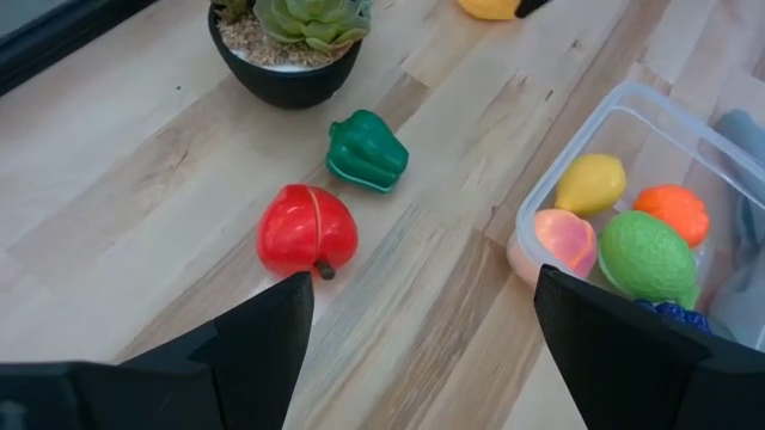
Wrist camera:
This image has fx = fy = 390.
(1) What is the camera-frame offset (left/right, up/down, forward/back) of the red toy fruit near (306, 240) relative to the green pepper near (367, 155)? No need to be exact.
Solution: Left by 1 in, down by 2 in, back by 2 in.
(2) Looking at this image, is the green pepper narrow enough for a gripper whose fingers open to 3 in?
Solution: Yes.
